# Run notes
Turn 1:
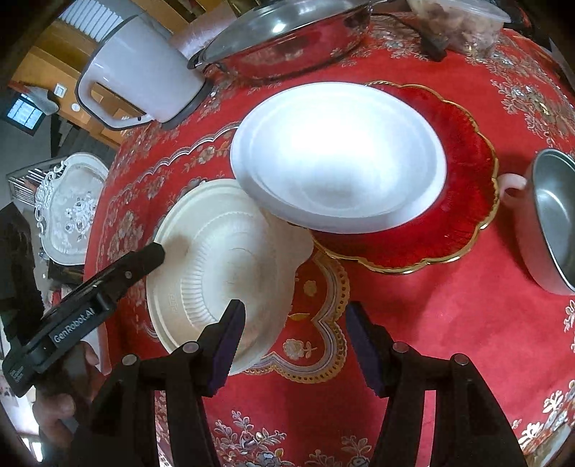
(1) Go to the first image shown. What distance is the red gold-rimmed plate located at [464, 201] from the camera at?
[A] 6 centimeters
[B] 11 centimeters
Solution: B
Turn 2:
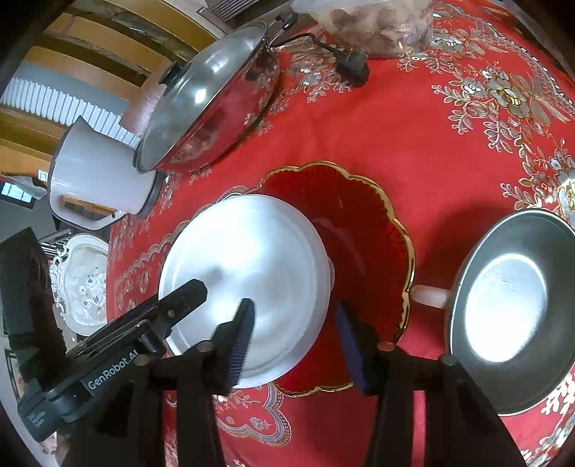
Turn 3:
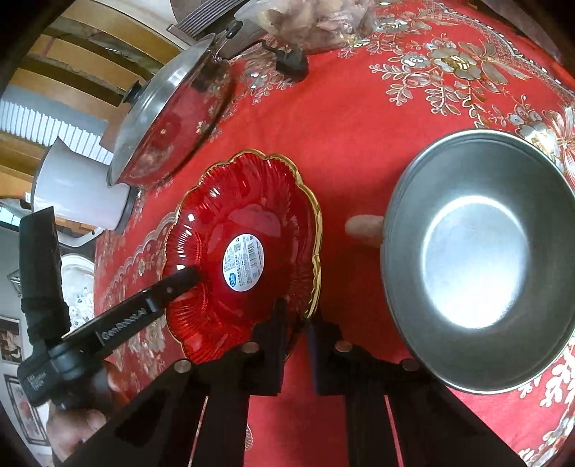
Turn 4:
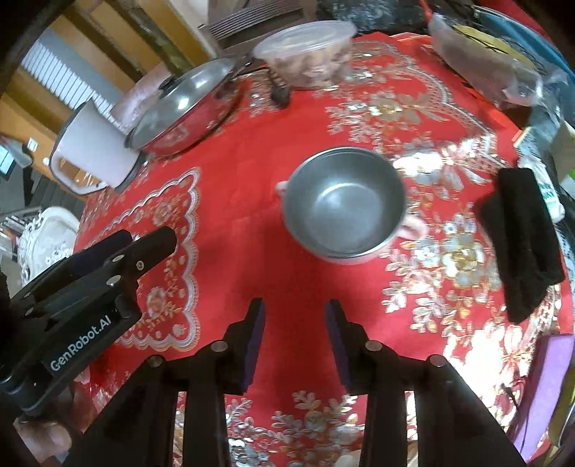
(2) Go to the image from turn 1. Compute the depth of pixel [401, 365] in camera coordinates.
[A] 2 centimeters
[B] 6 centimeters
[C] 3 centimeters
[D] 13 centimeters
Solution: B
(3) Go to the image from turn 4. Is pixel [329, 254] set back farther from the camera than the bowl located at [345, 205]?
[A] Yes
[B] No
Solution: B
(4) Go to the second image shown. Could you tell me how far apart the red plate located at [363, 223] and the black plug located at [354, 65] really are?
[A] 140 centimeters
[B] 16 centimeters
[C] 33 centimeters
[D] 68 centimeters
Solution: B
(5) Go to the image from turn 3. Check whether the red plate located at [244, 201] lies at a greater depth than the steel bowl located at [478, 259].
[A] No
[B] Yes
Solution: B
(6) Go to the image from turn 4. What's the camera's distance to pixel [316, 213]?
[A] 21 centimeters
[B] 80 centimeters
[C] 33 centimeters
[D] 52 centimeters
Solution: A
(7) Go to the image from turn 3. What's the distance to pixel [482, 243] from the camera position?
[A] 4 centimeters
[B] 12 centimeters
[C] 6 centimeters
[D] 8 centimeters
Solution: D
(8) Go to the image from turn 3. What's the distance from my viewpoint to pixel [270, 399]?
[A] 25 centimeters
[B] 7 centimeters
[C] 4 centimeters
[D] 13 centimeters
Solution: D
